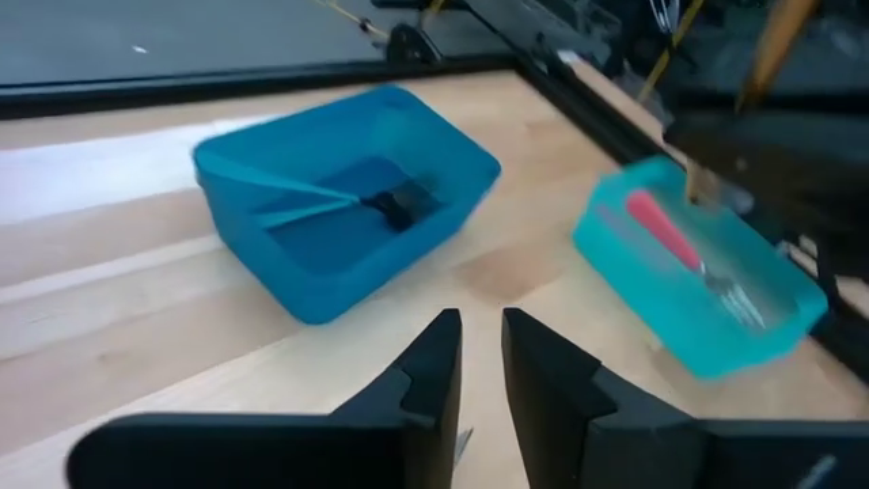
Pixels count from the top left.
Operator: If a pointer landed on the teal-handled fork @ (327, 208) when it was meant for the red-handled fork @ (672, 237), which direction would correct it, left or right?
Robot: right
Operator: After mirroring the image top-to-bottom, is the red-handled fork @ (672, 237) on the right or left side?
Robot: right
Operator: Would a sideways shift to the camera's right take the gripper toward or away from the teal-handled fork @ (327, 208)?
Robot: away from
